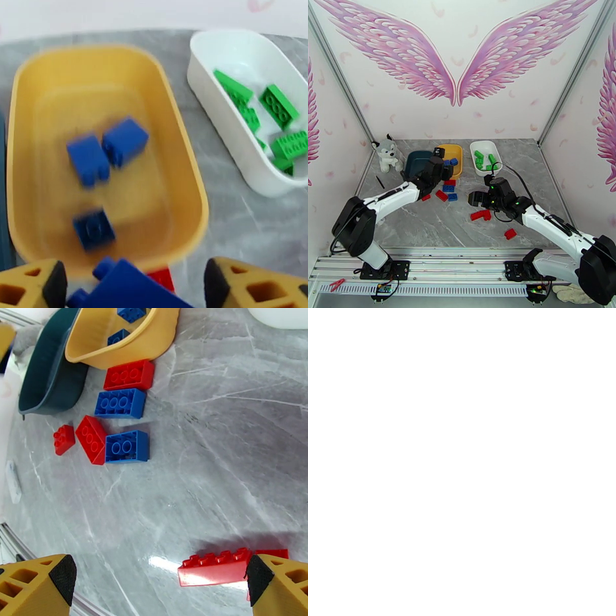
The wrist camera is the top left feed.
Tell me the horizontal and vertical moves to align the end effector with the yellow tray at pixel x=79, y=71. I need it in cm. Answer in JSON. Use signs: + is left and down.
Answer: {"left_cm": 7.1, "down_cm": -0.3}
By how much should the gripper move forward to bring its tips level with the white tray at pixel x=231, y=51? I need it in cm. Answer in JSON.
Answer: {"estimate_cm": 35.7}
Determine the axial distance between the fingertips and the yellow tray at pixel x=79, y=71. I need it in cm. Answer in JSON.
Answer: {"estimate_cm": 26.8}
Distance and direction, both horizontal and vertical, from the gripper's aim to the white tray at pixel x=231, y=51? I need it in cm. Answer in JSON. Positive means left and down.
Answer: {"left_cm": -14.6, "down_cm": -1.6}
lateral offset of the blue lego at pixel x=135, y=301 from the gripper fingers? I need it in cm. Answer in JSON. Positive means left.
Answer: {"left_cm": 0.3}
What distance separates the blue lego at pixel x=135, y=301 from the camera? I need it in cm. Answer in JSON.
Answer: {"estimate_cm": 7.5}
